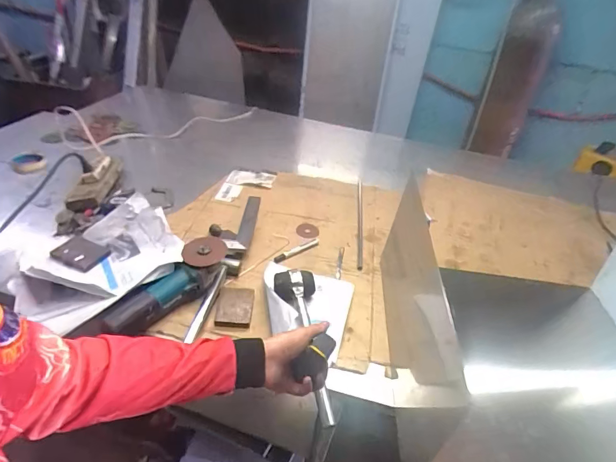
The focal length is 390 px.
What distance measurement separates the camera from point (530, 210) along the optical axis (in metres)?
1.281

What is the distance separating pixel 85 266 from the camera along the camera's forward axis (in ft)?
2.893

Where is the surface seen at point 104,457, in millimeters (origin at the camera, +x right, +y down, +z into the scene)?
(-651, 726, 1241)

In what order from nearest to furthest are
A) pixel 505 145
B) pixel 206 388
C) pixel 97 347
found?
pixel 97 347 < pixel 206 388 < pixel 505 145

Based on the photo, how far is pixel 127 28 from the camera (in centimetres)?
198.8

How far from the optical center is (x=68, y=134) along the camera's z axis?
1.335 m

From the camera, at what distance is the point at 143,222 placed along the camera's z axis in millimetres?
954

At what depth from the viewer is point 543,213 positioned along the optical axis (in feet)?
4.181

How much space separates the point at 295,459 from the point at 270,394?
255 mm

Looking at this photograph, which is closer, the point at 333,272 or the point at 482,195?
the point at 333,272

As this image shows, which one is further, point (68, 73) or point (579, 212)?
point (68, 73)

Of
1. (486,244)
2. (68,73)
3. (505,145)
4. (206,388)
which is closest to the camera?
(206,388)

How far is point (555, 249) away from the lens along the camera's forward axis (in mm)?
1084

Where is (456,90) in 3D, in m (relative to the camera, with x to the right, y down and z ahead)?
(0.794, -0.748, 2.066)

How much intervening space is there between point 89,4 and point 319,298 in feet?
7.220

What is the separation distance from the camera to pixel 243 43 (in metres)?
2.304

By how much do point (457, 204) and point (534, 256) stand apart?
0.299 metres

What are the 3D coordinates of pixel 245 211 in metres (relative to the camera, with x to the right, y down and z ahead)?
(-0.186, -0.057, 1.150)

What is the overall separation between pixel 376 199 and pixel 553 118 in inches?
46.78

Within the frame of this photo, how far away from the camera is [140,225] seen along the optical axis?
3.129 ft

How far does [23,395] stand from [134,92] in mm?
2184

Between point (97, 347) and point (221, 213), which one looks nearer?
point (97, 347)

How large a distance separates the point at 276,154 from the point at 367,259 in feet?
2.263
